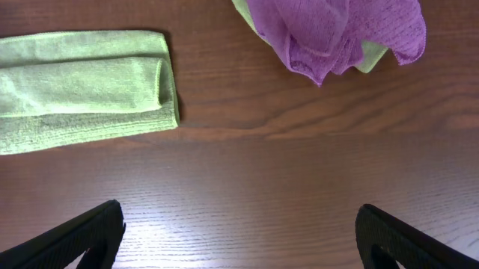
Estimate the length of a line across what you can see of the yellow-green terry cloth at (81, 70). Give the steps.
Real span ~ 12.7 cm
Edge pixels: (77, 32), (90, 140)
Span in the image = sqrt((90 - 77)**2 + (140 - 32)**2) = 109 px
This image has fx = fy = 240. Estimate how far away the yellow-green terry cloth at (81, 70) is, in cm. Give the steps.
Distance from the camera = focal length * real span / span in the image = 240 * 12.7 / 109 = 28.0 cm
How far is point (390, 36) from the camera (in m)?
0.251
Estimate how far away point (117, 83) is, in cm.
26.9
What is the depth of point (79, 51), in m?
0.275
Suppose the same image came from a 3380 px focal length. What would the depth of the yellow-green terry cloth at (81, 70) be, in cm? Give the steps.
Distance from the camera = focal length * real span / span in the image = 3380 * 12.7 / 109 = 393.8 cm
